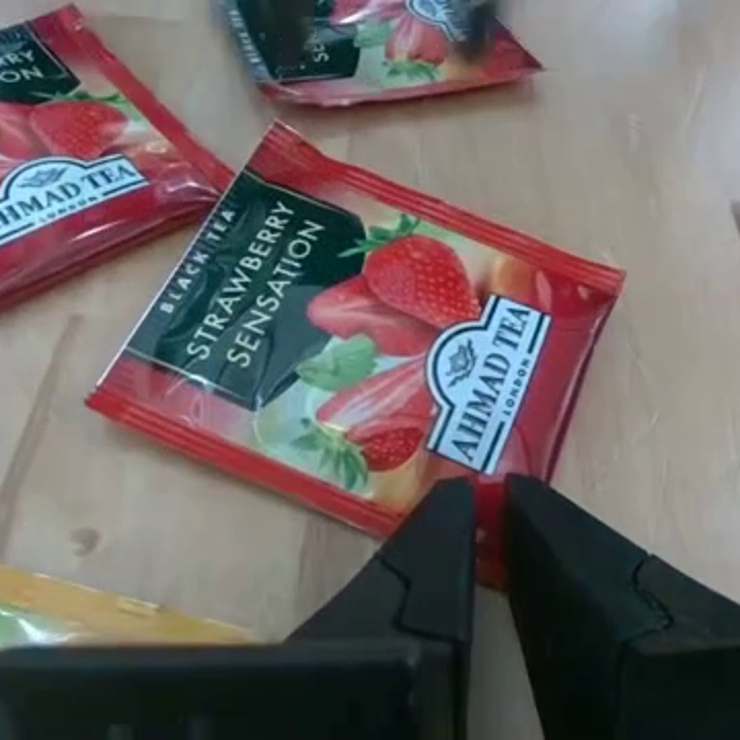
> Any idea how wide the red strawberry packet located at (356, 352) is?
The physical width of the red strawberry packet located at (356, 352) comes out to 0.074m.
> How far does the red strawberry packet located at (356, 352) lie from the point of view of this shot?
From where the picture was taken, the red strawberry packet located at (356, 352) is about 0.118m away.
